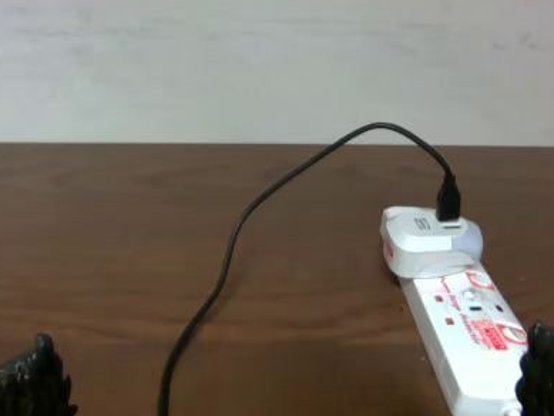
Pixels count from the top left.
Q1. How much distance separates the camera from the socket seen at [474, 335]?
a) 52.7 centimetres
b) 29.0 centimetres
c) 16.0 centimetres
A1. b)

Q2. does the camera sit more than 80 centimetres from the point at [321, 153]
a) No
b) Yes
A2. a)

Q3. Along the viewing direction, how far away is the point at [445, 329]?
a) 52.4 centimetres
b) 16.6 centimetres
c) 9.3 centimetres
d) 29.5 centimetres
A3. d)

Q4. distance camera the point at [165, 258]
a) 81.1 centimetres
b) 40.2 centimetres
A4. b)

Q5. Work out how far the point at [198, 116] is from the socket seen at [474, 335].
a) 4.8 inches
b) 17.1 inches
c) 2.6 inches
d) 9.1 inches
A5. b)

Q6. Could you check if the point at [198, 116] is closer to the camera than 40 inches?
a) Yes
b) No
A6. a)

